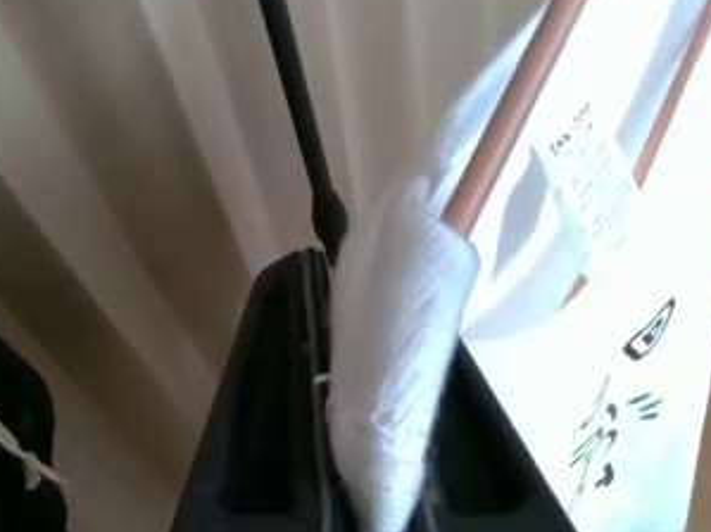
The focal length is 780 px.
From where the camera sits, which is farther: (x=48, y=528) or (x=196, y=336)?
(x=196, y=336)

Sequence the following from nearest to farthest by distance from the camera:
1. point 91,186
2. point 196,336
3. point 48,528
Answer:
1. point 48,528
2. point 91,186
3. point 196,336

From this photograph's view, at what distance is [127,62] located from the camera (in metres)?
0.760

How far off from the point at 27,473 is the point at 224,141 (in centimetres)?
48.8

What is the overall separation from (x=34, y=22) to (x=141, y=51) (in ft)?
0.394

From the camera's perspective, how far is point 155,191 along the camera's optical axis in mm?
880

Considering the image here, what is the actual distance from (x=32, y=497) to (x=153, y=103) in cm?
42.9

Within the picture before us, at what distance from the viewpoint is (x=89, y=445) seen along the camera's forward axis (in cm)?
106.1

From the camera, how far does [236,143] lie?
95.3cm

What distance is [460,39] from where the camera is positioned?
113.8cm

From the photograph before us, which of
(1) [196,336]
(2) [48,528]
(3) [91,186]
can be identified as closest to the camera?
(2) [48,528]

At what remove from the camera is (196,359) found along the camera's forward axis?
3.722 feet

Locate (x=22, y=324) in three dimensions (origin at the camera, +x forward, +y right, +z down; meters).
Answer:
(0.856, -0.387, 0.066)

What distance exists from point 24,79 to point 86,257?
0.230 meters

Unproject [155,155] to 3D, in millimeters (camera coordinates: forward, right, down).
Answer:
(852, -225, -124)

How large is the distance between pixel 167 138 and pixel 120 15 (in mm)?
161

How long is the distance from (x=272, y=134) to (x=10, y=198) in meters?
0.359

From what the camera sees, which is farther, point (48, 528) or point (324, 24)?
point (324, 24)

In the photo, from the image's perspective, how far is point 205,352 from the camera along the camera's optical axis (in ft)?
3.736

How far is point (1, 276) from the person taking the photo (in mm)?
794

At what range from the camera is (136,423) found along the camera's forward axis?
1.111 meters

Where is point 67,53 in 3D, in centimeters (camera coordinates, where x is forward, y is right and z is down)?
(70.4, -26.9, -19.8)
